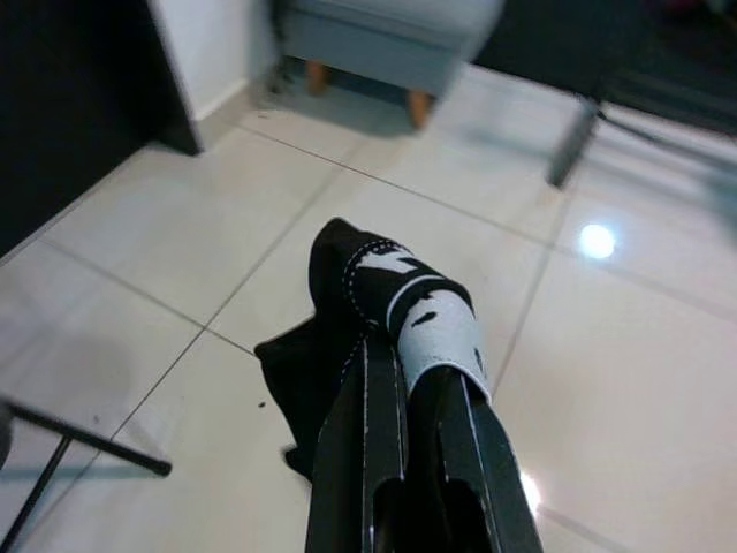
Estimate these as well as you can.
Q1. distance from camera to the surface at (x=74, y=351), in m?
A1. Estimated at 0.888 m.

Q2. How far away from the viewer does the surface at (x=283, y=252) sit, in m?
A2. It's 1.039 m away.

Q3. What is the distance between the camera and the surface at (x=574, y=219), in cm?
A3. Its depth is about 114.2 cm.

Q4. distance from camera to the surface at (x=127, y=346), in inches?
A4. Depth: 35.5 in.

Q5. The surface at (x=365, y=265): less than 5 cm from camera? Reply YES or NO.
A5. NO

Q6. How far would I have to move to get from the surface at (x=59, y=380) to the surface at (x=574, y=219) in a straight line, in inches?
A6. It comes to 45.1 in.

